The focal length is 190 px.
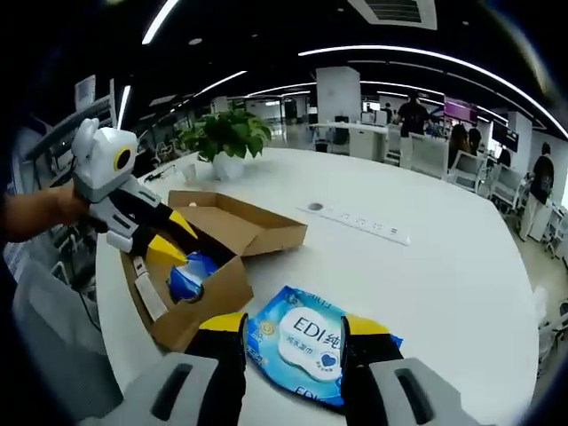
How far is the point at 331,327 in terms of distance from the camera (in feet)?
0.639

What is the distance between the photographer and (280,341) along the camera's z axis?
0.185 metres

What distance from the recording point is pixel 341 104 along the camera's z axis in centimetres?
439.1

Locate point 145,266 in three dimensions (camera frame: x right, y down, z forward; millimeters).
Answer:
(-301, 79, 295)

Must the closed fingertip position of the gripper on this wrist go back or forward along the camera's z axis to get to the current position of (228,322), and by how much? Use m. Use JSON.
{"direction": "back", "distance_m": 0.041}

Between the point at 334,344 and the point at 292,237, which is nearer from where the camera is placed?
the point at 334,344

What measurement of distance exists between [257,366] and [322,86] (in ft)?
19.698

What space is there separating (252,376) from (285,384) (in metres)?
0.055

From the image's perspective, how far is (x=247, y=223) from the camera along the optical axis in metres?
0.411

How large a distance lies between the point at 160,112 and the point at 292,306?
23.133ft

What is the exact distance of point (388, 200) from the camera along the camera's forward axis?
512 mm

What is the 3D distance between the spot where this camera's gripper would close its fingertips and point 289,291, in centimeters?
11.9

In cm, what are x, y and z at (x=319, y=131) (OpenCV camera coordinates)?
(70.9, -248.0, 435.3)

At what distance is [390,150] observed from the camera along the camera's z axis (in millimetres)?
2469

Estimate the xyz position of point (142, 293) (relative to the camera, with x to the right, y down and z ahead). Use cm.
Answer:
(-22.1, 9.6, 19.9)

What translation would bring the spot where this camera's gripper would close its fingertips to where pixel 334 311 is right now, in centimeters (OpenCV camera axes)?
(4.0, 4.8, 8.3)

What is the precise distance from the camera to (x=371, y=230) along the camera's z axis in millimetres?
399

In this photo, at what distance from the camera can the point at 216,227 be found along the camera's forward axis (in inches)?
12.61

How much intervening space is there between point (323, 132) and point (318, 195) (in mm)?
4535

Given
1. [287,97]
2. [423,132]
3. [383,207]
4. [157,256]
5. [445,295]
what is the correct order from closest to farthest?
[157,256]
[445,295]
[383,207]
[423,132]
[287,97]

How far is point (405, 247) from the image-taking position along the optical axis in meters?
0.343

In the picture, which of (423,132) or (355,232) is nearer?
(355,232)

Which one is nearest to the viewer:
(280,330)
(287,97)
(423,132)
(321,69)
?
(280,330)

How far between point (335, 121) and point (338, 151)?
1.245 metres

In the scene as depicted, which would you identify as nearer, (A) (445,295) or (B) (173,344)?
(B) (173,344)

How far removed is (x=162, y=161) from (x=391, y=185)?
592.7 centimetres

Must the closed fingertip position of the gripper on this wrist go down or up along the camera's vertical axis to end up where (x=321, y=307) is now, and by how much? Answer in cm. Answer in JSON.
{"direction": "down", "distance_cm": 4.4}
